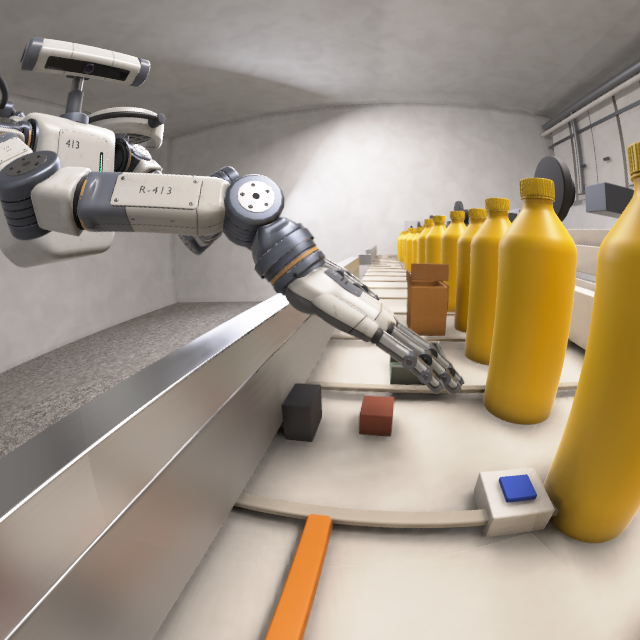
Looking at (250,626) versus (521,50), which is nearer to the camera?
(250,626)

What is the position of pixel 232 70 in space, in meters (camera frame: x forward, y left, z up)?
(3.103, 1.157, 3.299)

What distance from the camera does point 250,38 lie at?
95.69 inches

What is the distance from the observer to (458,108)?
4147 mm

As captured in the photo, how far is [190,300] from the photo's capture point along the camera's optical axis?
607.1cm

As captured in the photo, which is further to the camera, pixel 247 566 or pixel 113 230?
pixel 113 230

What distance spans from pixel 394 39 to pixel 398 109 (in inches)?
77.84

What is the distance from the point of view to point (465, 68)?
9.542ft

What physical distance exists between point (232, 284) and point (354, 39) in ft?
15.086

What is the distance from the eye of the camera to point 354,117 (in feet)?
14.989

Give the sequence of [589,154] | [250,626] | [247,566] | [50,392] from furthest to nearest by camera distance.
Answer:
1. [589,154]
2. [50,392]
3. [247,566]
4. [250,626]

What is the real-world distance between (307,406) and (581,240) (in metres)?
0.938

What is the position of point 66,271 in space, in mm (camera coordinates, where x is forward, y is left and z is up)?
(3377, 3589, 687)

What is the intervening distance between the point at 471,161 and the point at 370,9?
3172 millimetres

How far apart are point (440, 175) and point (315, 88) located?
245.6cm

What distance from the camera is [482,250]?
1.646ft

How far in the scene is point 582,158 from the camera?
3037 mm

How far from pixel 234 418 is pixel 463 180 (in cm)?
547.1

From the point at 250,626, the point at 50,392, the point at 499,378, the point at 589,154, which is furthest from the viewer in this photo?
the point at 589,154

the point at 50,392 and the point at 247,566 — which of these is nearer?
the point at 247,566

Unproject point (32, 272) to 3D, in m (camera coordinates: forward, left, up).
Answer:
(2.798, 3.711, 0.613)

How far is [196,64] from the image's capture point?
2783mm

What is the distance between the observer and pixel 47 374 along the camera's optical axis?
240.5 cm
